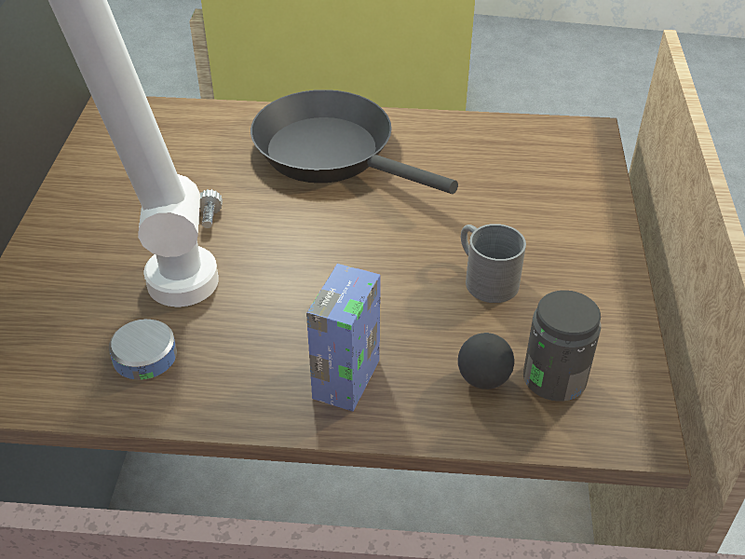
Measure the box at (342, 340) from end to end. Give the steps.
Physical span ≈ 18.4 cm
Edges: (342, 407), (344, 264)
Apparent span = sqrt((344 - 342)^2 + (407 - 264)^2) = 143 px
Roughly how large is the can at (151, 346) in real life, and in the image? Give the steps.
Physical span ≈ 8.4 cm
Edges: (110, 357), (175, 341)
Apparent span = sqrt((175 - 110)^2 + (357 - 341)^2) = 67 px
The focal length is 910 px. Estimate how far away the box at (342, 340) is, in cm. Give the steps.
Distance from the camera = focal length * physical span / apparent span = 910 * 18.4 / 143 = 117.1 cm
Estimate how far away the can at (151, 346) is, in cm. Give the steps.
Distance from the camera = focal length * physical span / apparent span = 910 * 8.4 / 67 = 114.1 cm
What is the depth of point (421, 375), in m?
1.201
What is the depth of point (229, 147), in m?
1.576
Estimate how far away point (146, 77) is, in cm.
317.6
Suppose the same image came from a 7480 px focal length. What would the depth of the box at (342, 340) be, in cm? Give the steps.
Distance from the camera = focal length * physical span / apparent span = 7480 * 18.4 / 143 = 962.5 cm
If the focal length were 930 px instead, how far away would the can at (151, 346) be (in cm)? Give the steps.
Distance from the camera = focal length * physical span / apparent span = 930 * 8.4 / 67 = 116.6 cm
